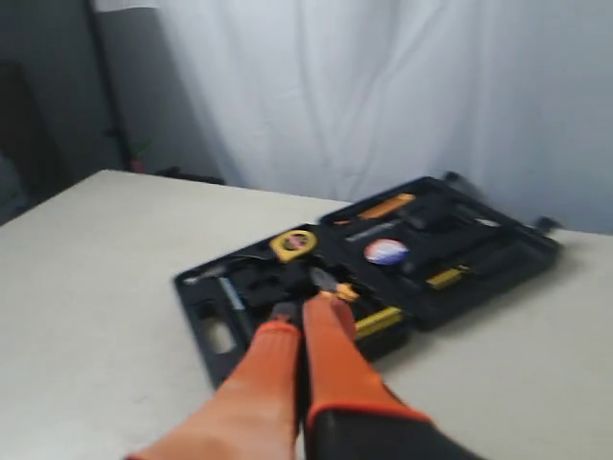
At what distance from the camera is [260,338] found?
0.096 meters

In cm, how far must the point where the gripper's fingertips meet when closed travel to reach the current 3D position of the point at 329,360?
3.3

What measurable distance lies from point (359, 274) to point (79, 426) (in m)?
0.342

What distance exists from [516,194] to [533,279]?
0.193m

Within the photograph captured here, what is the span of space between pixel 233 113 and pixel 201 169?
0.206 metres

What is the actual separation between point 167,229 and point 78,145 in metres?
0.502

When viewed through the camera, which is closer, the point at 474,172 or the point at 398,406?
the point at 398,406

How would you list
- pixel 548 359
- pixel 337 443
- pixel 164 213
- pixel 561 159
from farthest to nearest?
pixel 164 213 > pixel 561 159 > pixel 548 359 > pixel 337 443

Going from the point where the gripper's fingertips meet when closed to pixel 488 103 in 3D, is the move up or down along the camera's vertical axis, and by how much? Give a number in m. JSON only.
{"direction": "up", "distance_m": 0.179}

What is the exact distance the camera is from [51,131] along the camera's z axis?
115.0 centimetres

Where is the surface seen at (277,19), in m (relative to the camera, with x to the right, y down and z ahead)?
(-0.046, -0.307, 0.775)

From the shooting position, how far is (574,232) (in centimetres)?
62.9

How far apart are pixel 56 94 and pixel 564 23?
1.033 m

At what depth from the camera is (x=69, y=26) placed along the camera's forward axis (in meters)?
1.018

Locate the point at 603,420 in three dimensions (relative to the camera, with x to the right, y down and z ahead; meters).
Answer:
(0.256, 0.182, 0.407)

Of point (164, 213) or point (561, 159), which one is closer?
point (561, 159)

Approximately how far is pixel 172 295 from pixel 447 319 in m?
0.364

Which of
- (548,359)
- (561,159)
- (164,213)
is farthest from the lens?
(164,213)

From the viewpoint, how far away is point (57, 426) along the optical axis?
1.623ft

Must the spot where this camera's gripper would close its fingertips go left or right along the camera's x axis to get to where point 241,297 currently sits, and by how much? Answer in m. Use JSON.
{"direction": "left", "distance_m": 0.078}

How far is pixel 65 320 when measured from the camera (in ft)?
2.123

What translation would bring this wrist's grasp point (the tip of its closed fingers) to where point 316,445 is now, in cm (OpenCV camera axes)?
(0.2, 0.6, -4.4)

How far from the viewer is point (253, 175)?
1.013 m

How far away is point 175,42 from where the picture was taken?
36.61 inches

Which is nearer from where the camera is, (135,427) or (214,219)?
(135,427)

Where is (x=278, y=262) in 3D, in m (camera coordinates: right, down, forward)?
(-0.036, 0.073, 0.632)

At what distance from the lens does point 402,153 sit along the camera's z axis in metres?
0.794
